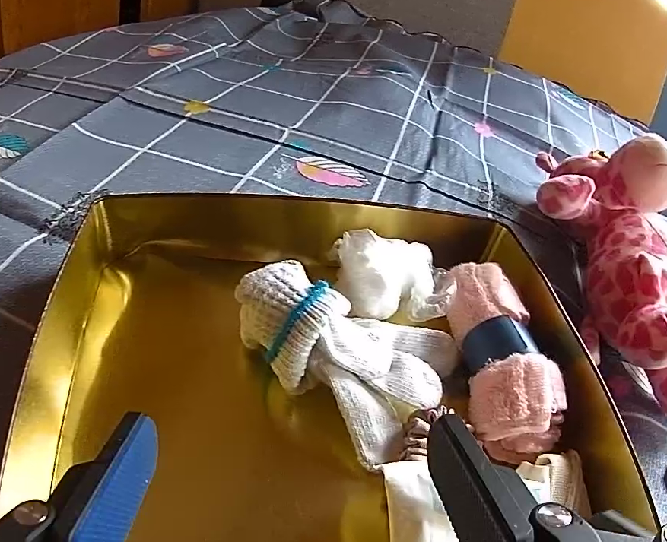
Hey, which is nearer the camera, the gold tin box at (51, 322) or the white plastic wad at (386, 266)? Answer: gold tin box
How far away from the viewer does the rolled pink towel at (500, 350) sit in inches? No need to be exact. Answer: 10
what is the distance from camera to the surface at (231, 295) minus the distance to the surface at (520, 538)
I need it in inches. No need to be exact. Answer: 8
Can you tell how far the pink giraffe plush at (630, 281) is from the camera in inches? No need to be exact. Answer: 11
